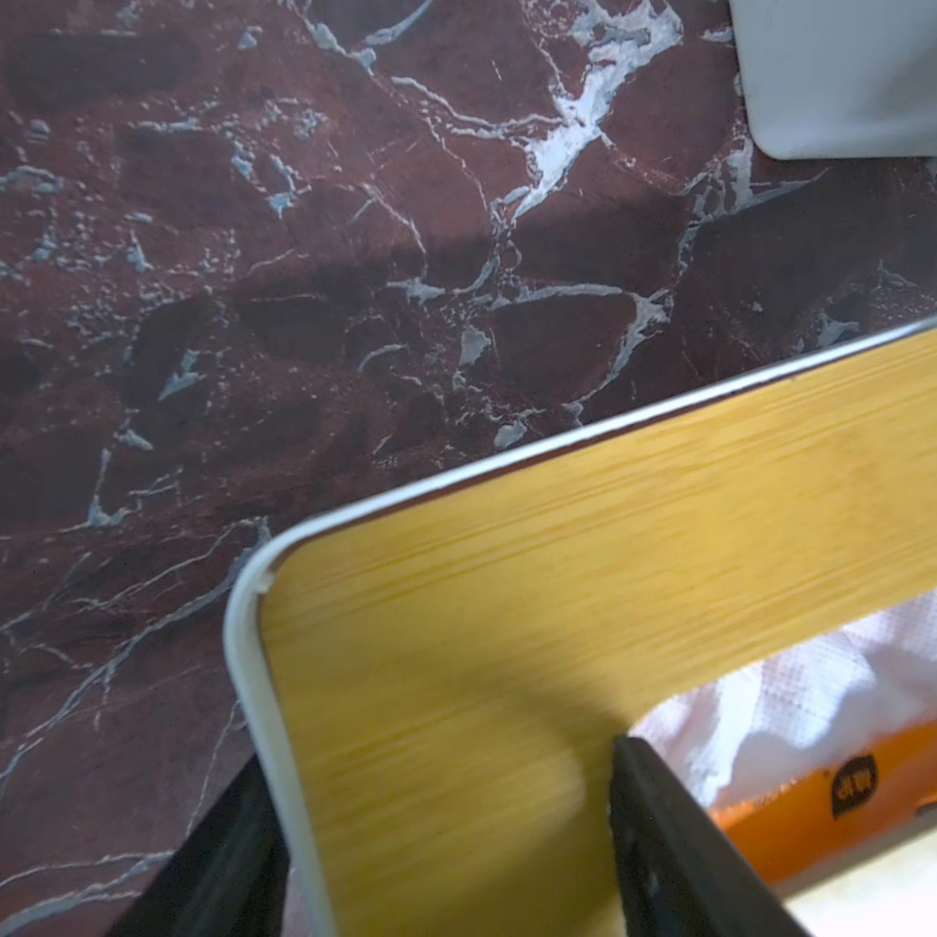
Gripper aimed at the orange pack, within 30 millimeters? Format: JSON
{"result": false}
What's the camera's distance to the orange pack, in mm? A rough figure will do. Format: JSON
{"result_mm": 110}
